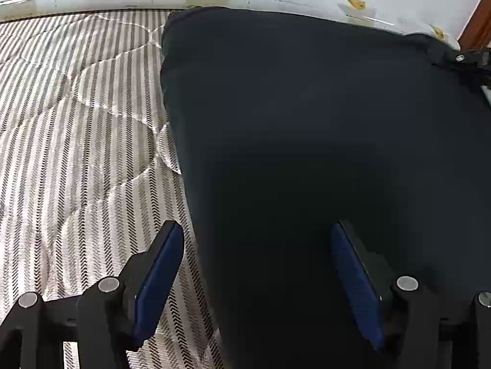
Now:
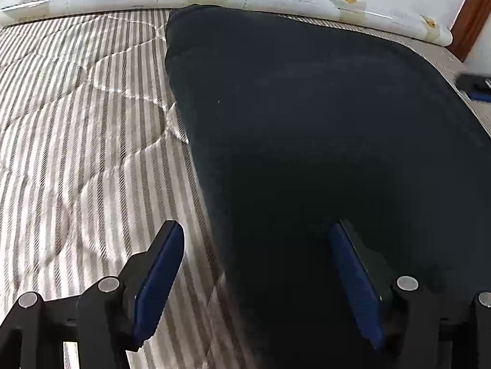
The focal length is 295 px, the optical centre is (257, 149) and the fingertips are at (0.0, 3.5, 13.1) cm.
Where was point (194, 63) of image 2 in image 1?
[190, 68]
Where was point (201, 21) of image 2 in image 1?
[202, 26]
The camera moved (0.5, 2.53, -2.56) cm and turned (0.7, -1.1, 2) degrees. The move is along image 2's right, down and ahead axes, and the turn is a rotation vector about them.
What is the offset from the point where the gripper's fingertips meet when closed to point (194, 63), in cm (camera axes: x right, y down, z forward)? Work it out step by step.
Match in image 1: (190, 68)
Lens distortion: too large to triangulate
Depth by eye: about 20.1 cm
Right of the camera: about -4.5 cm
Down from the camera: about -6.2 cm
Offset = (right, down, depth) - fingertips = (-4.5, -6.2, 20.1) - (0.0, 3.5, 13.1) = (-4.5, -9.7, 7.0) cm
Would closing now pinch that exact spot? no
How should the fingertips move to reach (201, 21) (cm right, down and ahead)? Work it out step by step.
Match in image 1: (202, 26)
Lens distortion: too large to triangulate
Depth by eye: about 23.8 cm
Right of the camera: about -4.9 cm
Down from the camera: about -11.2 cm
Offset = (right, down, depth) - fingertips = (-4.9, -11.2, 23.8) - (0.0, 3.5, 13.1) = (-4.9, -14.7, 10.7) cm
Would closing now pinch that exact spot? no
